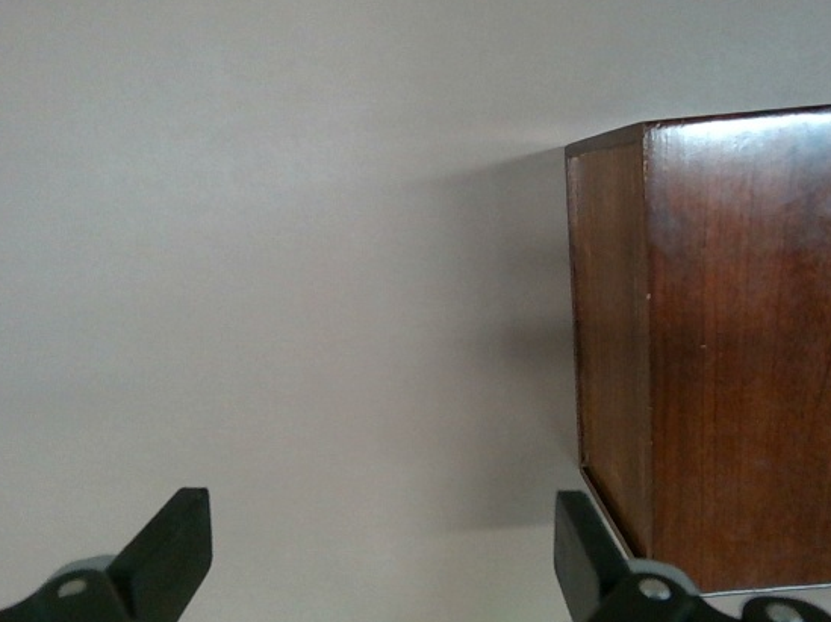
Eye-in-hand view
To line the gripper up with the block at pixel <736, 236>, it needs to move 218 mm to the right.
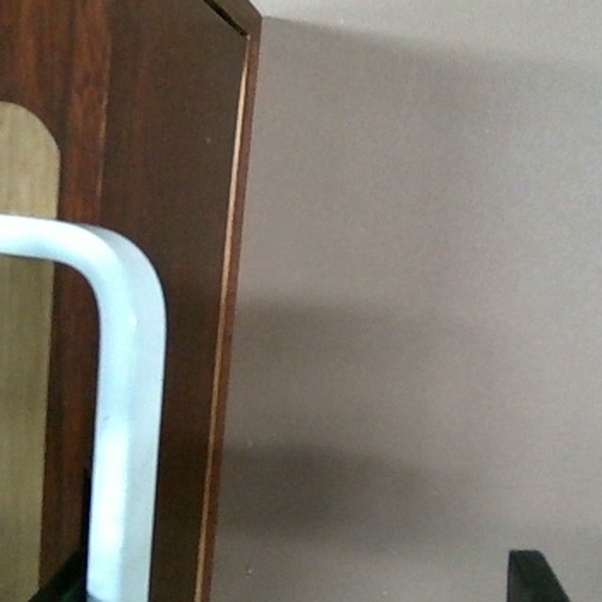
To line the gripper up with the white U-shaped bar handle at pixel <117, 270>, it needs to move 33 mm to the left.
